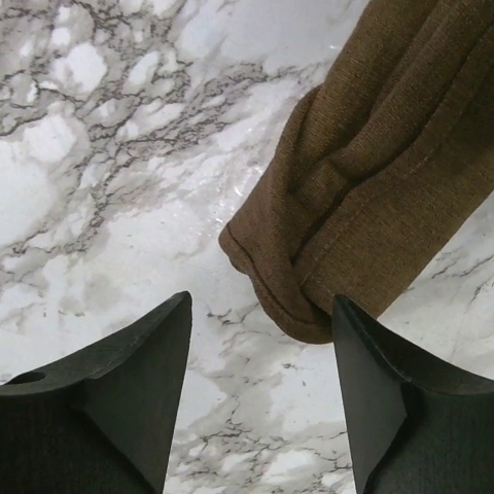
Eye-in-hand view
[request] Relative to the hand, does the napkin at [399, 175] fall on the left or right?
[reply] Right
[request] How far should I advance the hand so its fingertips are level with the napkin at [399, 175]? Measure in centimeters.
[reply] 4.5 centimeters
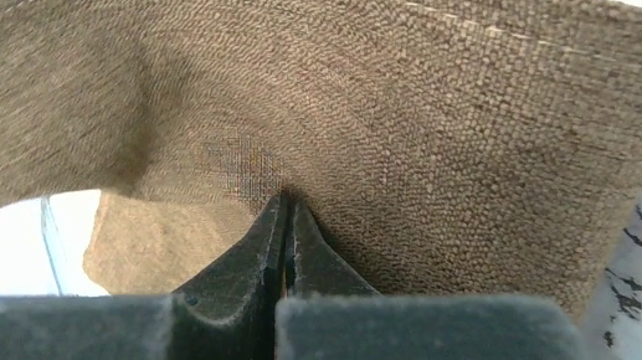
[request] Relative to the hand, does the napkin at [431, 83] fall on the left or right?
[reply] Right
